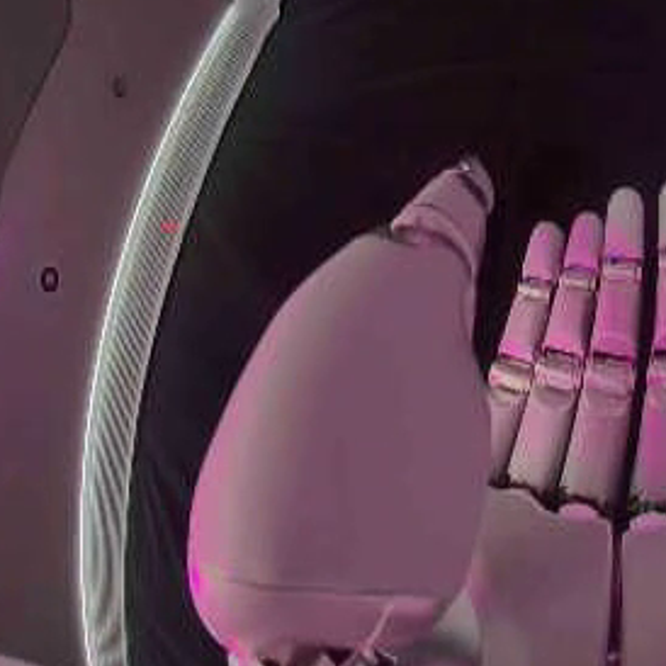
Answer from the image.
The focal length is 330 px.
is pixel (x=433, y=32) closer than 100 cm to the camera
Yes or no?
Yes.
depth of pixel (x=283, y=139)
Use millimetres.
954 mm.
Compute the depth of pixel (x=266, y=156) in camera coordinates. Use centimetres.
98.6 cm.
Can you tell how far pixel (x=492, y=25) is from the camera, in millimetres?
580 mm.
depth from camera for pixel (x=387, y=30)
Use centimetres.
80.2 cm.
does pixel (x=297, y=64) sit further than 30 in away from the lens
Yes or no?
Yes.
